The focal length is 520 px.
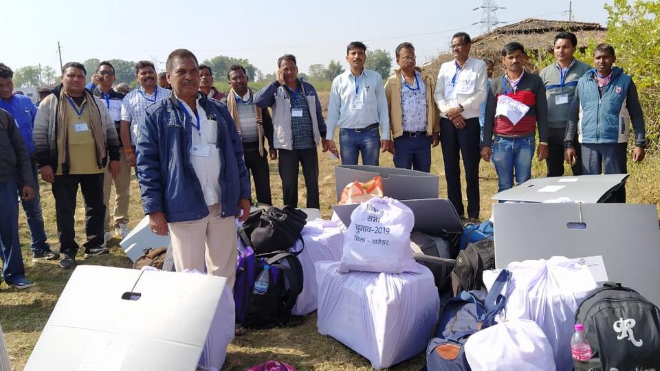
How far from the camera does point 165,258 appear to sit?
11.6ft

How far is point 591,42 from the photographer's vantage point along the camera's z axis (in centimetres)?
651

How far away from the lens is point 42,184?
10.3 m

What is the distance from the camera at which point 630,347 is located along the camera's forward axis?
2062 millimetres

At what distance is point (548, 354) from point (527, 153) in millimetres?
2965

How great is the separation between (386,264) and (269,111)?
3368mm

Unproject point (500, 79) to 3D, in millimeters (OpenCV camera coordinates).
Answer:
(1649, -1029, 4992)

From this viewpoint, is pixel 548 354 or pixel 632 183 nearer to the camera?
pixel 548 354

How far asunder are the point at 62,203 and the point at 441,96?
12.6 ft

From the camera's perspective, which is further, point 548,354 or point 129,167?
point 129,167

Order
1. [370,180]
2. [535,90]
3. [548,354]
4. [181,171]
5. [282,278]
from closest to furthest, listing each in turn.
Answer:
[548,354] < [181,171] < [282,278] < [370,180] < [535,90]

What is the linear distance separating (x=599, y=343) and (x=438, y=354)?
26.9 inches

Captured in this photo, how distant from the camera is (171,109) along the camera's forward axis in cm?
282

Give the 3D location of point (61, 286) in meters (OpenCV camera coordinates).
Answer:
(-2.30, 0.86, 4.41)

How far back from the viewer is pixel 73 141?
4.79 metres

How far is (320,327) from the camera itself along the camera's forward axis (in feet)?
10.7

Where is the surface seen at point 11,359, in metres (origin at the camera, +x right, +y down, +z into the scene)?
(-1.92, 1.05, 3.10)

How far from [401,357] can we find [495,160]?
109 inches

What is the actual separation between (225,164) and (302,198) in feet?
15.2

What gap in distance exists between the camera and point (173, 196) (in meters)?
2.80

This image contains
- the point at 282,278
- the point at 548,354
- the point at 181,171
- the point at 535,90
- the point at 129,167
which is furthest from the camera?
the point at 129,167

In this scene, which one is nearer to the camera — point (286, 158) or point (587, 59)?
point (286, 158)

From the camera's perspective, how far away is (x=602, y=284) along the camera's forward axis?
2533 millimetres
